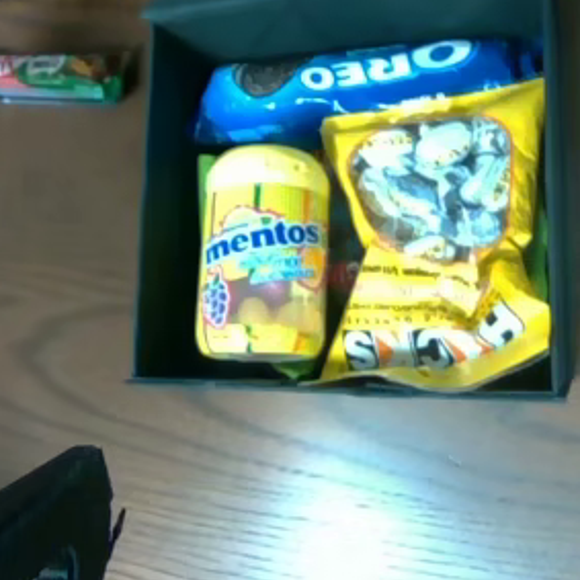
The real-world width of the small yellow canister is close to 5.3 cm.
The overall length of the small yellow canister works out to 9.4 cm.
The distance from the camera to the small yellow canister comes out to 29.2 cm.
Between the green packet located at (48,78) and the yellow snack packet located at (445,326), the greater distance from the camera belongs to the green packet.
